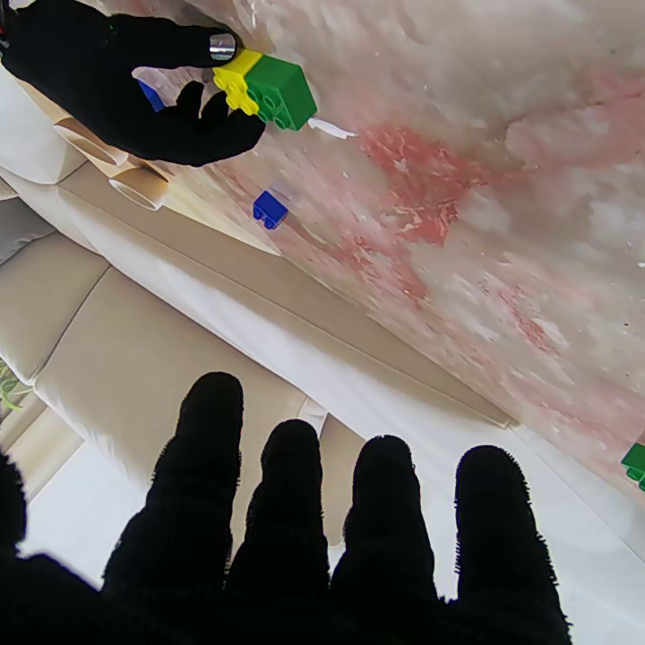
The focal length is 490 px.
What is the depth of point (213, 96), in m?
0.33
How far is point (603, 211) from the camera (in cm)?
20.0
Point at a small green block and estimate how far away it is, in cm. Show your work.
Location: (275, 79)
Edge pixels: (257, 102), (307, 83)
Apparent size = sqrt((307 - 257)**2 + (102 - 83)**2) = 53 px
Real size ~ 3.1 cm
Depth = focal length * real size / apparent size = 490 * 3.1 / 53 = 28.7 cm
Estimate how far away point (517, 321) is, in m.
0.34
